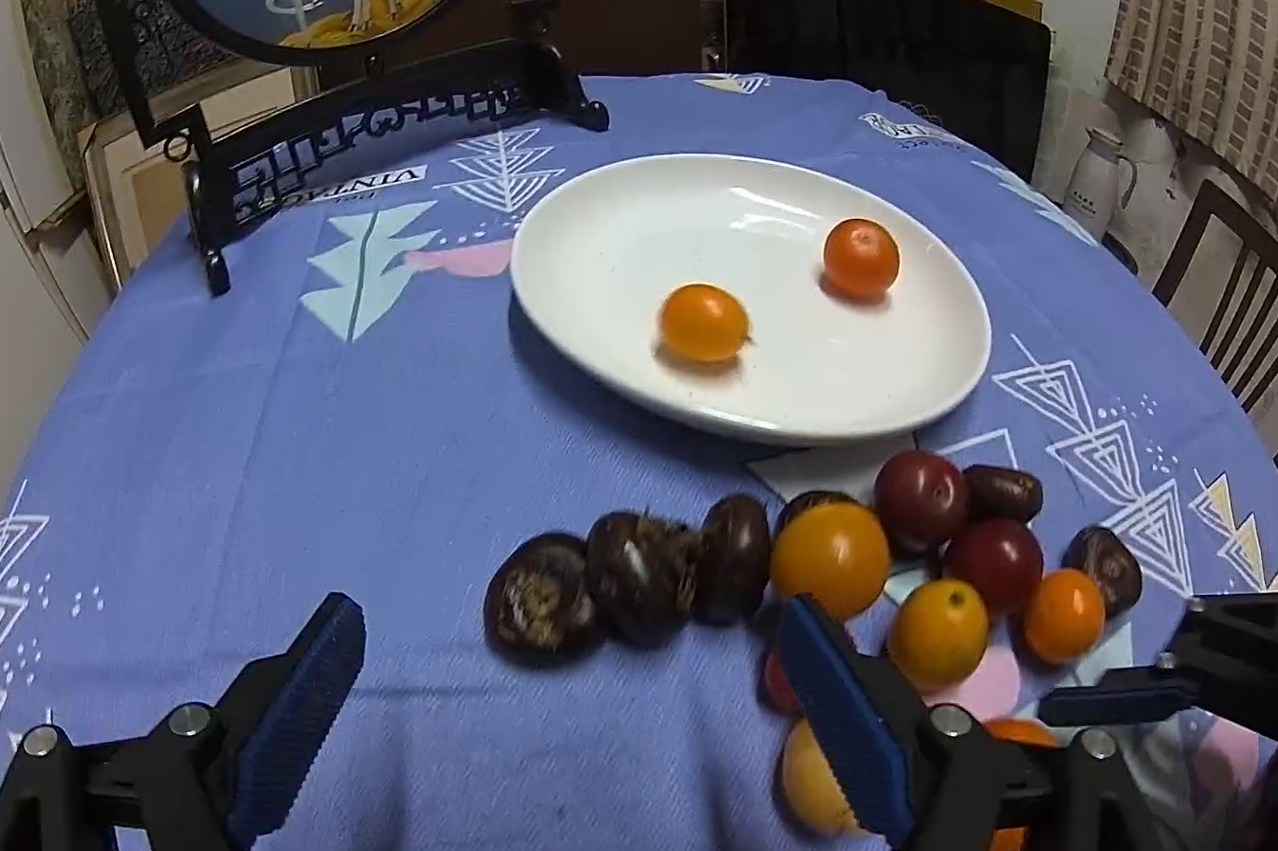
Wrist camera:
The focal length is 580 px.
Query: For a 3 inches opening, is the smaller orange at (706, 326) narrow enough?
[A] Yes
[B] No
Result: A
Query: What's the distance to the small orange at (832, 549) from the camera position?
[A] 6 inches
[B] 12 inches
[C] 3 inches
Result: A
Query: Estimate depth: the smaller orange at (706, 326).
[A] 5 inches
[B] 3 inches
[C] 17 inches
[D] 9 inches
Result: D
